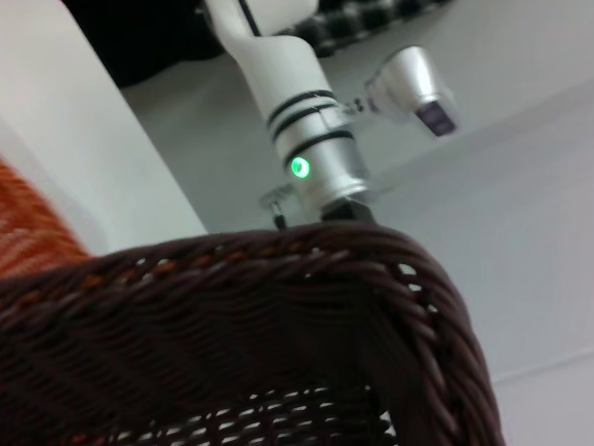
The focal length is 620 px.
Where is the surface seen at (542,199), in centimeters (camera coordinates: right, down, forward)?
(37.7, -3.6, 96.4)

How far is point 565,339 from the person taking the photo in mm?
680

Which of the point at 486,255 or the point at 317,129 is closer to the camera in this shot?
the point at 317,129

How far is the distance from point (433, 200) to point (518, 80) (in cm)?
27.8

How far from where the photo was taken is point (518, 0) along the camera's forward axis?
42.96 inches

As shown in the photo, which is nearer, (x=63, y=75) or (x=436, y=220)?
(x=63, y=75)

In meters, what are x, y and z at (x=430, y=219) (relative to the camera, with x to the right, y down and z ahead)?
(0.235, -0.006, 1.096)

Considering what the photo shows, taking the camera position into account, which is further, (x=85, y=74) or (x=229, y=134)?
(x=229, y=134)

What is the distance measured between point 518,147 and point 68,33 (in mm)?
817

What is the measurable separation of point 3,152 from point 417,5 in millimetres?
725

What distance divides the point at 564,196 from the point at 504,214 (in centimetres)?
9.0

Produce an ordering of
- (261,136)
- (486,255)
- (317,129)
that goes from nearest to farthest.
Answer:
(317,129) < (486,255) < (261,136)

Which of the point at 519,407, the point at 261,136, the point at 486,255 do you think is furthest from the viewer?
the point at 261,136

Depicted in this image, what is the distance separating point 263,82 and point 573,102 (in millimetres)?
883

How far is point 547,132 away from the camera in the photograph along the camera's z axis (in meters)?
1.174

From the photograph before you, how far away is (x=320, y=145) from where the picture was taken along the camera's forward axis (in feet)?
1.568

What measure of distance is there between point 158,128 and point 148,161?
449 millimetres

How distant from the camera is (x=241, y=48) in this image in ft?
1.708

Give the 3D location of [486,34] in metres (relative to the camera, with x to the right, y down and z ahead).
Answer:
(0.341, -0.339, 1.127)

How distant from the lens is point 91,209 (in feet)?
2.151

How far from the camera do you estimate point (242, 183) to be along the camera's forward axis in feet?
4.103

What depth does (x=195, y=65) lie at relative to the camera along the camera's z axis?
1129 millimetres

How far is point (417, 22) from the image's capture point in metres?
1.121
